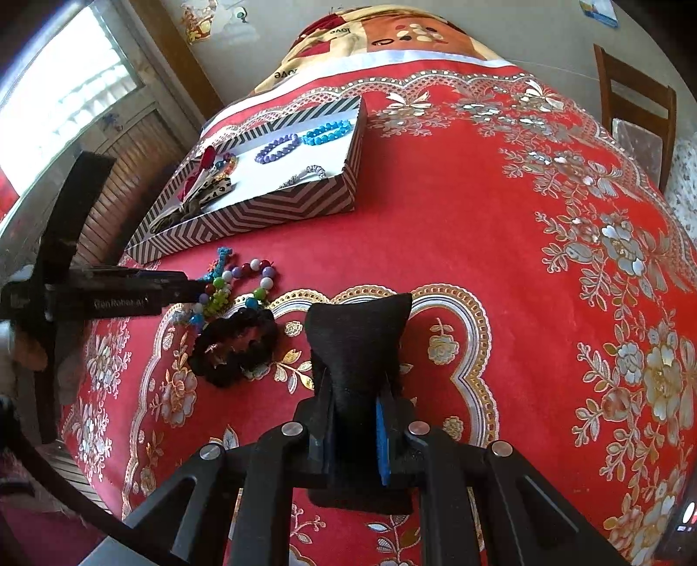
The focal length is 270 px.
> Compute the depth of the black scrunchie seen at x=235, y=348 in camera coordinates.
7 inches
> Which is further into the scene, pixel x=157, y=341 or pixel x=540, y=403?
Pixel x=157, y=341
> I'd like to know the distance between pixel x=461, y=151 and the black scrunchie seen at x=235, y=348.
10 inches
